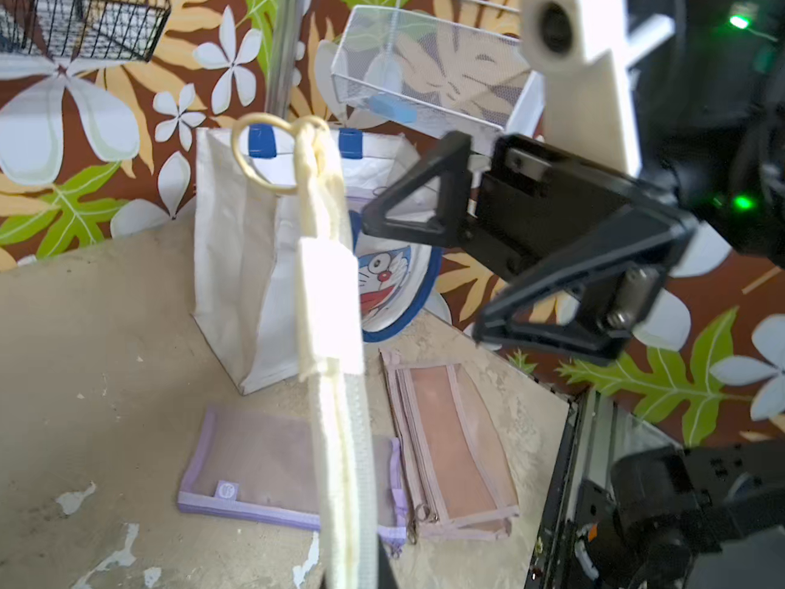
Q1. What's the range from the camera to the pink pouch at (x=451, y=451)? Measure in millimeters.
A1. 490 mm.

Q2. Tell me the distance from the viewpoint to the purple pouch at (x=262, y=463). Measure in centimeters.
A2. 43.1 cm.

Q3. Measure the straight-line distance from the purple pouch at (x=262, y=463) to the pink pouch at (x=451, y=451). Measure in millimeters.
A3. 222 mm.

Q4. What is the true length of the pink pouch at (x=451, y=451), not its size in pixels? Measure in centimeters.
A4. 20.9 cm.

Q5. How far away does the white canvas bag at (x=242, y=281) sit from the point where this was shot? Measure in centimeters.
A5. 46.7 cm.

